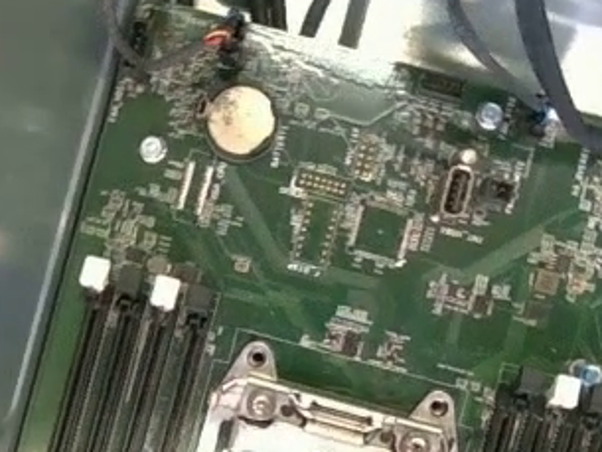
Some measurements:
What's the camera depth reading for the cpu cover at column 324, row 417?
22 cm
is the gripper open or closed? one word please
unseen
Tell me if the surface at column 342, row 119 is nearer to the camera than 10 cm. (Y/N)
N
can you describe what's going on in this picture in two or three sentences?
it's a close view of a green circuit board covered in small components, with a round coin-style battery near the top left. a metal socket frame sits at the bottom, with dark memory slots with white clips on either side. a few dark cables run across the top, and there's a grey-green metal surface along the left.
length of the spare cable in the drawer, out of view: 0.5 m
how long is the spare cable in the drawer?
the spare cable in the drawer is 0.5 m long.
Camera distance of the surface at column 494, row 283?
24 cm
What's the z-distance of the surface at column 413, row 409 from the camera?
23 cm
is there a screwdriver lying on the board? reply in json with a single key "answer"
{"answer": "no"}
